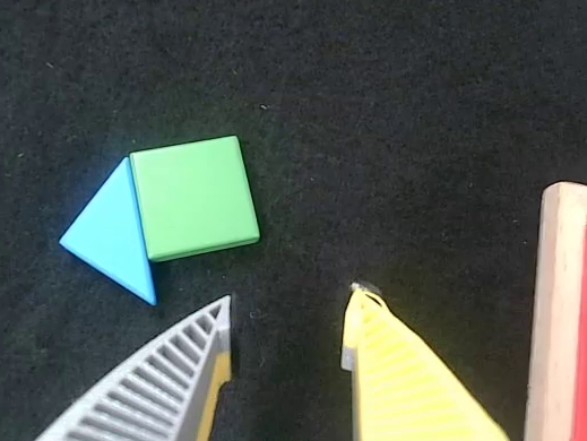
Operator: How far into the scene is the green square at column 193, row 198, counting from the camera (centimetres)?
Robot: 16.0 centimetres
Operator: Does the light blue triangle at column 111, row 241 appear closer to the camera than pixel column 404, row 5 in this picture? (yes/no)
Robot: yes
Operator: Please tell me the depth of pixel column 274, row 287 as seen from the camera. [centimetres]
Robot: 16.6 centimetres
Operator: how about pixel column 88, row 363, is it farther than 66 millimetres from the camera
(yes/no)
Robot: yes
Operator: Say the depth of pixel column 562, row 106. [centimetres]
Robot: 19.8 centimetres
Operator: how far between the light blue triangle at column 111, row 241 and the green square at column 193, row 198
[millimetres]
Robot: 28 millimetres
